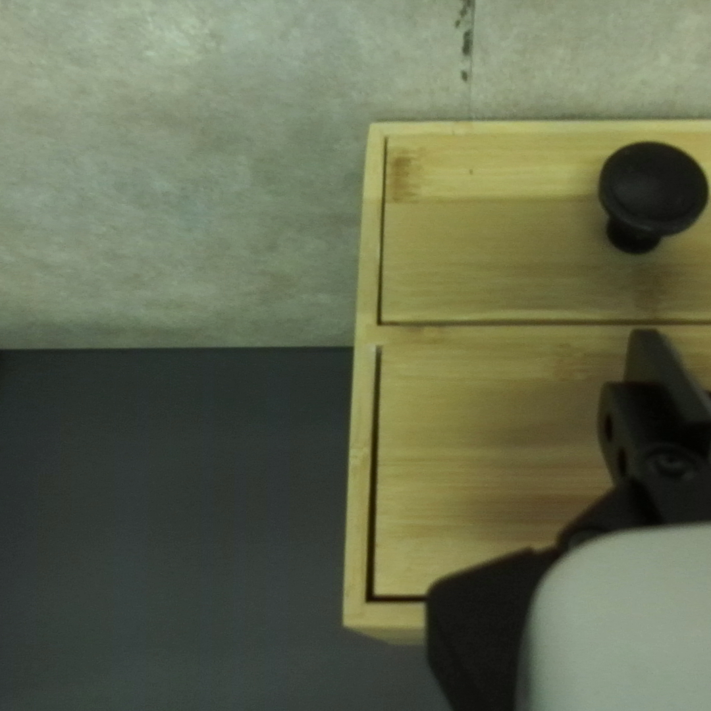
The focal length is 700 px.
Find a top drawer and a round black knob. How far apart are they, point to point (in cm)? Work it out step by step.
Top drawer: pixel (496, 250), depth ≈ 20.9 cm
Round black knob: pixel (654, 186), depth ≈ 19.3 cm
Gap in the image plane ≈ 4.5 cm
Depth gap = 20.9 - 19.3 = 1.6 cm
Straight-line distance = √(gap in the image plane² + depth gap²) = √(4.5² + 1.6²) = 4.8 cm
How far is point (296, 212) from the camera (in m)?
0.294
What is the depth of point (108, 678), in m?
0.397
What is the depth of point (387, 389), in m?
0.192
